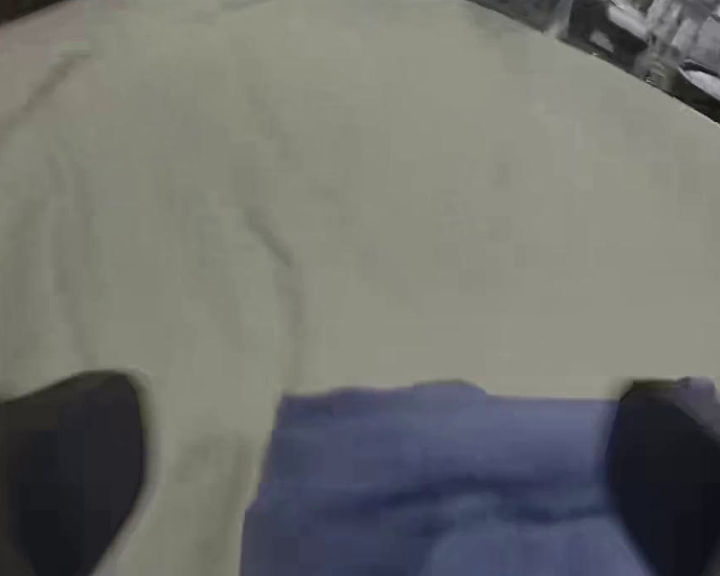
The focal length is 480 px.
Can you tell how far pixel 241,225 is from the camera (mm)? 276 mm.
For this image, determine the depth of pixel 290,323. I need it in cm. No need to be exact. 24 cm.
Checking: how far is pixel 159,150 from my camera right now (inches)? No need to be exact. 12 in.
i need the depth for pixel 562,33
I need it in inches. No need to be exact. 46 in.
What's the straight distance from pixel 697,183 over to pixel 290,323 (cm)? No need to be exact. 59 cm.
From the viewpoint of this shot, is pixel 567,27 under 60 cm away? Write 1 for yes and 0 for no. 0
